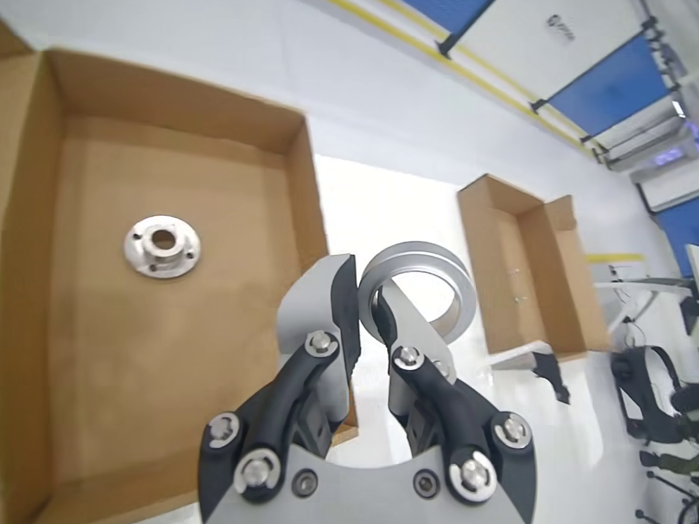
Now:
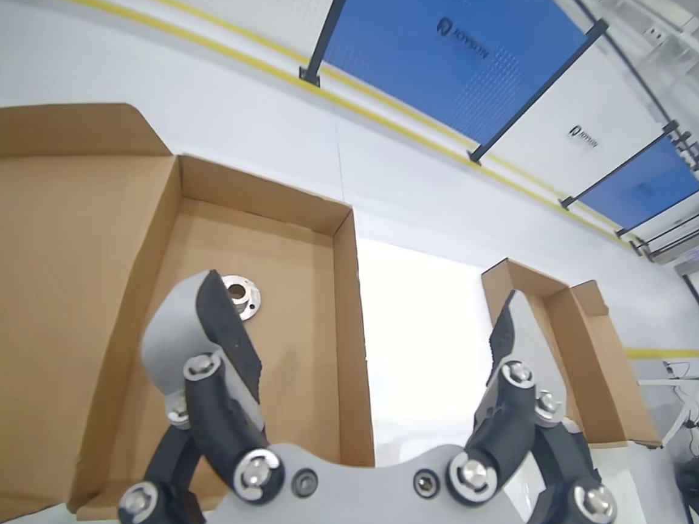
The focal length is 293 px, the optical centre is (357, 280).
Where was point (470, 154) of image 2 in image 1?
[439, 45]
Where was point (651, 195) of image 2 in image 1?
[620, 99]
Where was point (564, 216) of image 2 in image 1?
[534, 121]
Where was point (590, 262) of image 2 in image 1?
[556, 172]
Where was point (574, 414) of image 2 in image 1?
[542, 333]
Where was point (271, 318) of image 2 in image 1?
[216, 267]
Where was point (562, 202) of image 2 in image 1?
[532, 105]
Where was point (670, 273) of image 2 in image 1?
[625, 181]
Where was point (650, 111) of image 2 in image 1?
[631, 2]
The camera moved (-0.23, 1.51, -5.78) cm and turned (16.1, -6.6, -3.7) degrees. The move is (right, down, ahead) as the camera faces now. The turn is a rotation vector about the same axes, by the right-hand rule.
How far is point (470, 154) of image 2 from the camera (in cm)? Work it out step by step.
Same point in image 1: (439, 45)
Lens distortion: too large to triangulate
Depth ≈ 240.4 cm
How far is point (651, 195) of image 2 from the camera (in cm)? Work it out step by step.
Same point in image 1: (620, 99)
Lens distortion: too large to triangulate
Depth ≈ 299.8 cm
